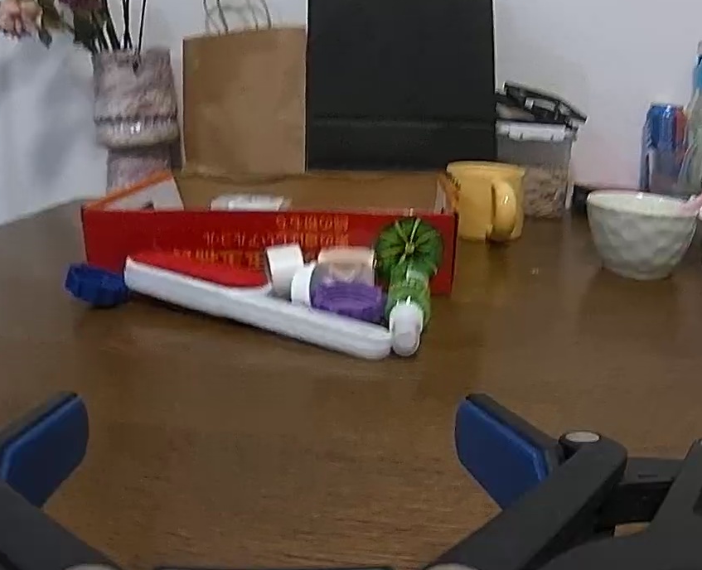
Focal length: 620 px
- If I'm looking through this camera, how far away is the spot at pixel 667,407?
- approx. 32.5 centimeters
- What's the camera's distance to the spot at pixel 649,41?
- approx. 80.8 centimeters
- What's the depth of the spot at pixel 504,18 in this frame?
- approx. 83.7 centimeters
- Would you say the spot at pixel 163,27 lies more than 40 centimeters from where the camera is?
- yes
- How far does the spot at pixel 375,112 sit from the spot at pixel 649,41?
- approx. 44.8 centimeters
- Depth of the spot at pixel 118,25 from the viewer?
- approx. 88.4 centimeters
